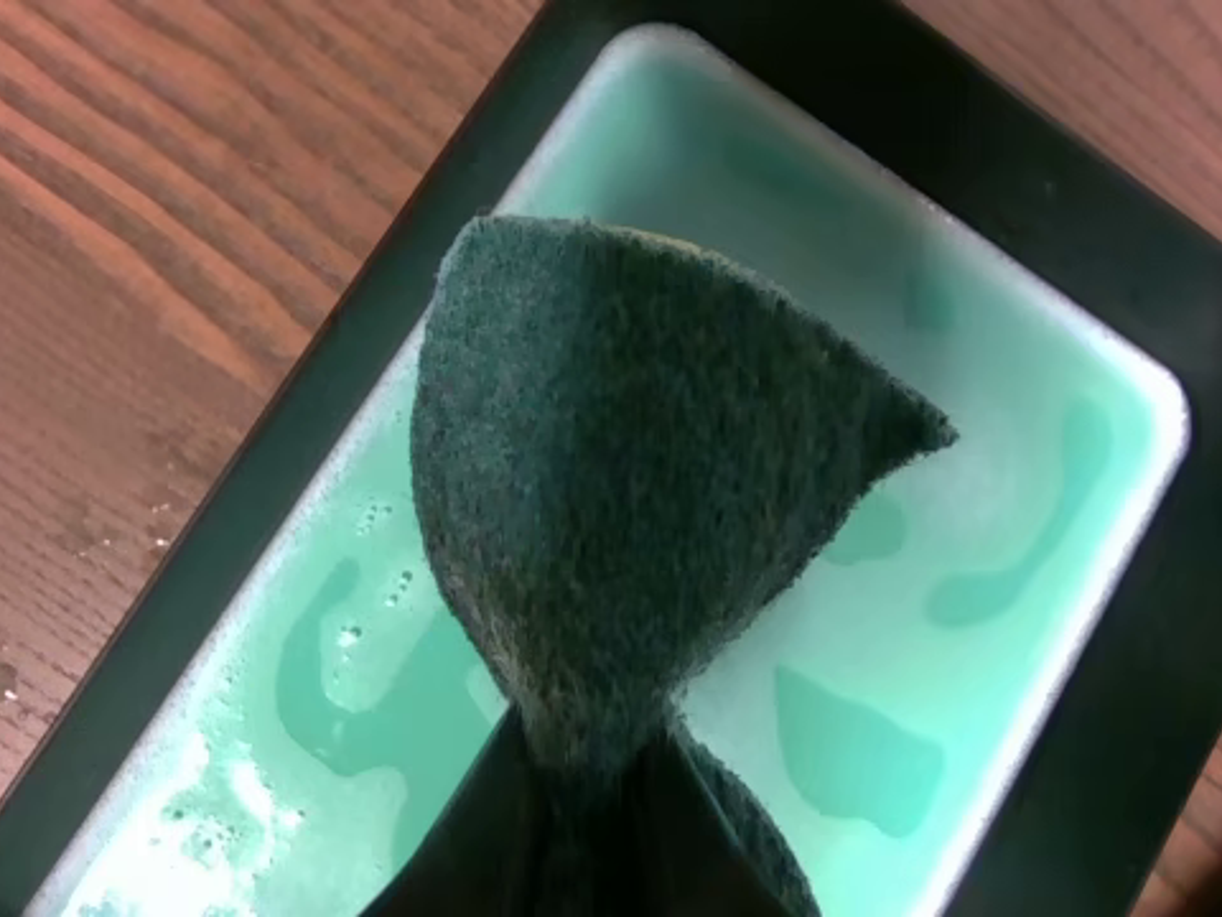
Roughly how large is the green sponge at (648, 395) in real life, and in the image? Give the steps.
Real span ≈ 4.8 cm
Opposite edges: (448, 605), (759, 280)
Span in the image = sqrt((759 - 448)^2 + (605 - 280)^2) = 450 px
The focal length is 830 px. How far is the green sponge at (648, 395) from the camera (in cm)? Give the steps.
Distance from the camera = focal length * real span / span in the image = 830 * 4.8 / 450 = 8.9 cm
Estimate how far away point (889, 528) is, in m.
0.20
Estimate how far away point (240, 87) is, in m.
0.18
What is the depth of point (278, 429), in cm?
17.3
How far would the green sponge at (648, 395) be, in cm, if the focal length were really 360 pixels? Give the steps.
Distance from the camera = focal length * real span / span in the image = 360 * 4.8 / 450 = 3.8 cm
